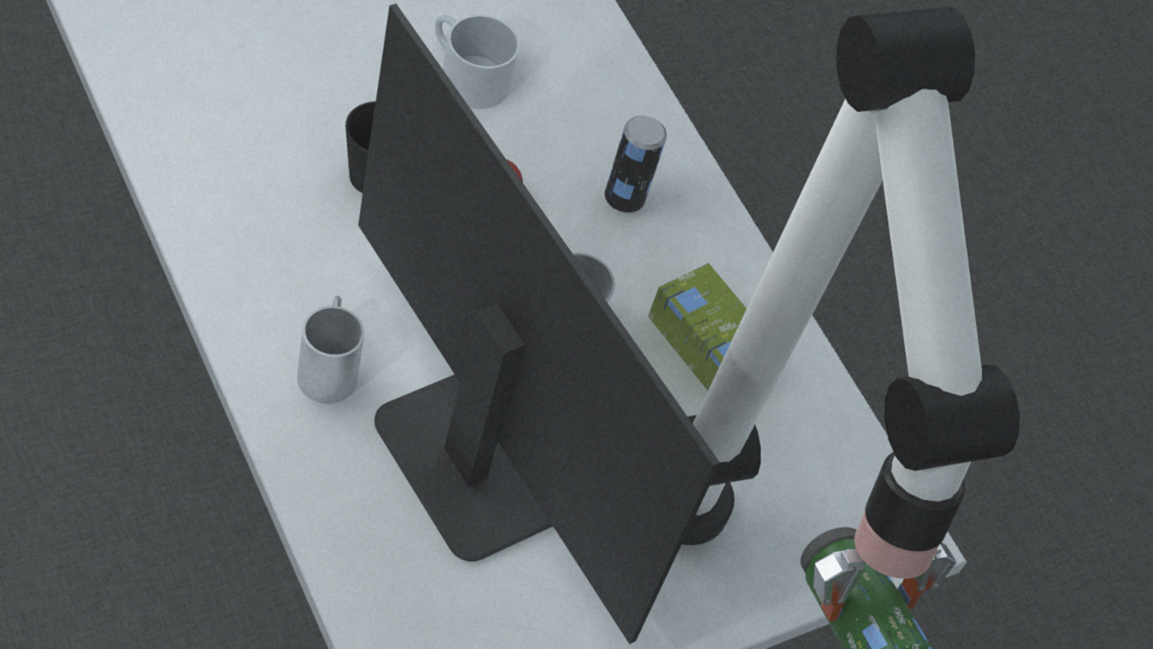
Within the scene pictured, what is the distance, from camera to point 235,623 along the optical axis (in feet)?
9.45

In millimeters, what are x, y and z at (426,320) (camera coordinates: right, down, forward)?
(-168, -4, 2136)

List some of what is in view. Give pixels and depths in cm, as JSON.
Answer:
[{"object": "can", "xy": [635, 164], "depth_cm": 232.6}]

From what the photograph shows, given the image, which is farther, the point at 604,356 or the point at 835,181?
the point at 604,356

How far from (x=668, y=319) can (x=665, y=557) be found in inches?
20.27

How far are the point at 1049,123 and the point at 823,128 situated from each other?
478 millimetres

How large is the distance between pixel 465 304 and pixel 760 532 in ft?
1.46

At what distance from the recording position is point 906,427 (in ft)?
5.20

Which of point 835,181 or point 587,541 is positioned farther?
point 587,541

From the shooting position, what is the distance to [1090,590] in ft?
10.46

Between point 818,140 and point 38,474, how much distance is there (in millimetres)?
1583

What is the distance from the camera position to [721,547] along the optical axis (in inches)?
84.95

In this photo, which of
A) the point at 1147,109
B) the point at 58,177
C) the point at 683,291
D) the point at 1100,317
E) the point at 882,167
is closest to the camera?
the point at 882,167

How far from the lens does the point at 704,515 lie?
84.09 inches

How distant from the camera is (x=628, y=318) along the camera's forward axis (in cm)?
231.6

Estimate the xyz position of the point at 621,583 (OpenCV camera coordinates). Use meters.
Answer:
(0.045, 0.262, 1.934)

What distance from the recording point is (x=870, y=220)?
356.5 cm

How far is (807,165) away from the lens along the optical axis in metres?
3.62
